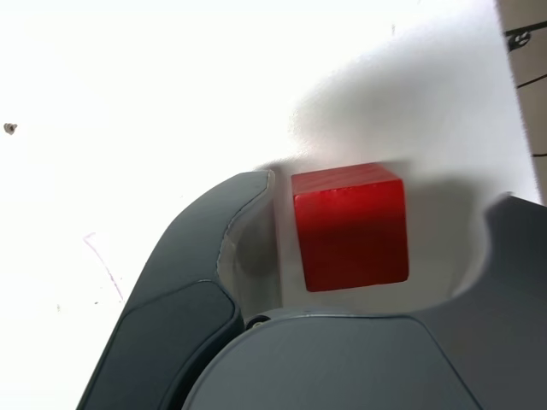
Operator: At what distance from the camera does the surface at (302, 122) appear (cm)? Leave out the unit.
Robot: 14.9
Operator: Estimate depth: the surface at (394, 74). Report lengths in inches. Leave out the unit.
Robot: 5.6
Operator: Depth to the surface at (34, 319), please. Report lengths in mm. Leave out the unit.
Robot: 186
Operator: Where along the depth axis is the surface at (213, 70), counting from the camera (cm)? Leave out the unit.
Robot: 14.6
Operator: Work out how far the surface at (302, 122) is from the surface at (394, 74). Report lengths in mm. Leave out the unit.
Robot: 44
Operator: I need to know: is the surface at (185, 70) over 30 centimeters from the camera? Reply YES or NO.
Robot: NO
